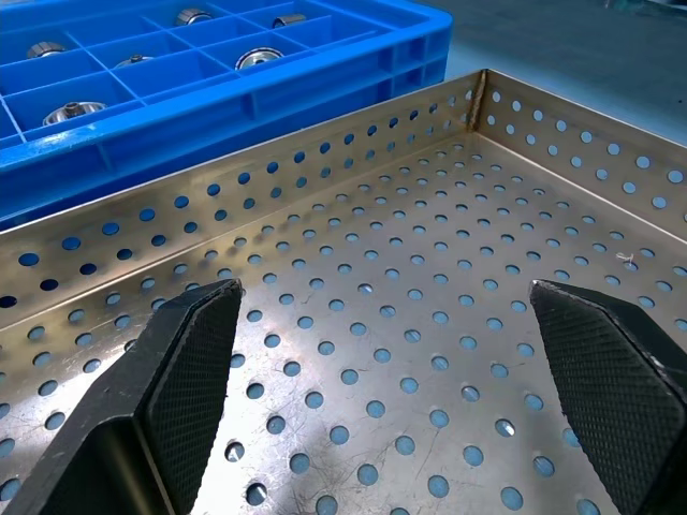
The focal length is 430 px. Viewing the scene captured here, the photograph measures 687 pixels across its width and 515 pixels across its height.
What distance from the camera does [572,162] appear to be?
238 millimetres

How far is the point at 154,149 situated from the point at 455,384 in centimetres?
16.4

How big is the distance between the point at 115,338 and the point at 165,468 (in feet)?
0.422

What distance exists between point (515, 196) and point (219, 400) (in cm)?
20.3

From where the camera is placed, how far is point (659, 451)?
61 mm

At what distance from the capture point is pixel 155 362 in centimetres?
6.3

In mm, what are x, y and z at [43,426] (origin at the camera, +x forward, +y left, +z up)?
(145, 102, -57)

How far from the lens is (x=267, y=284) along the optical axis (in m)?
0.189

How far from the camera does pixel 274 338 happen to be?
0.556 ft

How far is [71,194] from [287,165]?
97mm

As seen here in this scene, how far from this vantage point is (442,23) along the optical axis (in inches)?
10.20

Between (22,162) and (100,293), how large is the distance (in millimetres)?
62

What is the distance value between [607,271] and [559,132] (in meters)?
0.090

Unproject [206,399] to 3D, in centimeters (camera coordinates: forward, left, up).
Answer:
(7.5, 2.3, -2.5)

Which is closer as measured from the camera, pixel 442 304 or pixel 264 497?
pixel 264 497

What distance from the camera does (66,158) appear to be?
0.172 meters

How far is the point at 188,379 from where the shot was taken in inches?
2.69

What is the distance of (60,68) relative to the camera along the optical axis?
0.283 metres

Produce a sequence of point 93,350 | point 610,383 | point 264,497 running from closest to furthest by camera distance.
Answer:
point 610,383, point 264,497, point 93,350

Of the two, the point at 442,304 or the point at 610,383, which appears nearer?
the point at 610,383

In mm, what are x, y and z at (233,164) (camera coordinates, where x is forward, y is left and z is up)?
(198, 49, 45)

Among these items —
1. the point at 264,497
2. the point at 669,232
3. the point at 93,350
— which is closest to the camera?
the point at 264,497

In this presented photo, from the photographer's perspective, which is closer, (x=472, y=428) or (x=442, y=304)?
(x=472, y=428)
